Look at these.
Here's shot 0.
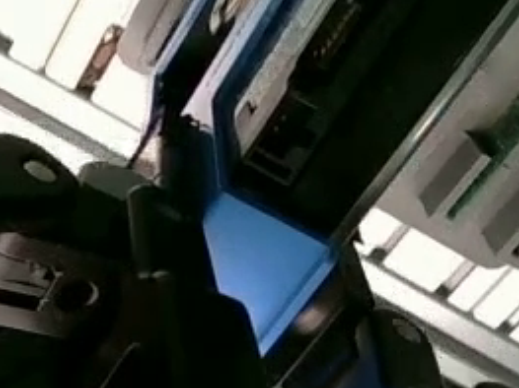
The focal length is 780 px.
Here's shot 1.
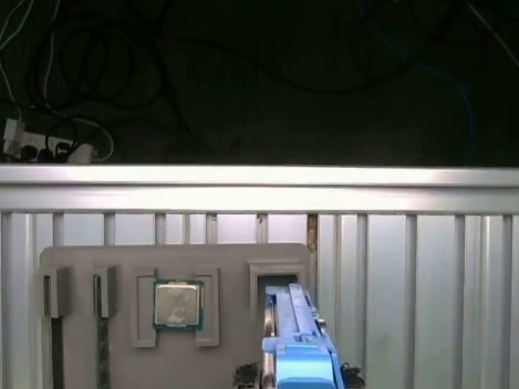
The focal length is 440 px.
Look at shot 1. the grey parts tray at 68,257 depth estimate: 33 cm
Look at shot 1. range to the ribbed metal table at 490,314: 34 cm
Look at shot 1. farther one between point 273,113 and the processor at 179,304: point 273,113
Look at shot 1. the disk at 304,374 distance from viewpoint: 13 cm
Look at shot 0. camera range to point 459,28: 13 cm
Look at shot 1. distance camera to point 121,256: 33 cm
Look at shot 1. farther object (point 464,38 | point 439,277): point 464,38
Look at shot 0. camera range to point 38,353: 10 cm
